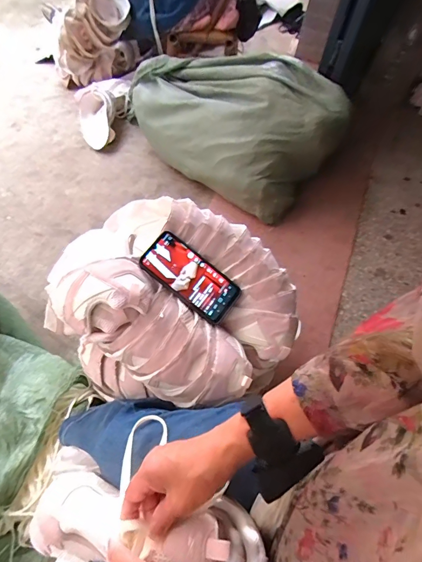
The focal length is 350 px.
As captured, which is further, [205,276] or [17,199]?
[17,199]

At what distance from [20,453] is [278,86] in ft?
3.698

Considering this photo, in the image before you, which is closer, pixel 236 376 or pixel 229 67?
pixel 236 376

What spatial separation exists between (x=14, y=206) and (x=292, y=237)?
989 millimetres

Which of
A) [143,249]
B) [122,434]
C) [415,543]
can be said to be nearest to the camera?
[415,543]

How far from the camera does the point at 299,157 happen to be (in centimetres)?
114.3

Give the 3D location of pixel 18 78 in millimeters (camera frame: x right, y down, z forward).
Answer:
(-929, -976, 1696)

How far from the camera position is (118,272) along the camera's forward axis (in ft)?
1.721

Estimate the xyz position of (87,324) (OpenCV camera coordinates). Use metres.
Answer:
(-0.180, 0.064, 0.515)

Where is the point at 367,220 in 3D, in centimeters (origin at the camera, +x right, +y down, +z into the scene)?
(56.3, -21.9, 127.0)

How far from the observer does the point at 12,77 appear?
1.703 metres

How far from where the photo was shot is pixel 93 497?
38.1 cm

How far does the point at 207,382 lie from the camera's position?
0.522 meters

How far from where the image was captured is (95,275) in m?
0.518

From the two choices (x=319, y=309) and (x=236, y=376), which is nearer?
(x=236, y=376)

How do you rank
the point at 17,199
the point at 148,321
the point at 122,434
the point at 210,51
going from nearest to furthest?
the point at 122,434
the point at 148,321
the point at 17,199
the point at 210,51

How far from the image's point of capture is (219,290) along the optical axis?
1.925 feet

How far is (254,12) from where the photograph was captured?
58.67 inches

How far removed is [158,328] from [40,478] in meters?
0.433

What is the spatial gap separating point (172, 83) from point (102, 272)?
0.966 m

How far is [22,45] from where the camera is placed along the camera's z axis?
183.4 cm

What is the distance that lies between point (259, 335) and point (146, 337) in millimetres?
196

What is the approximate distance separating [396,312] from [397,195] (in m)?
1.221
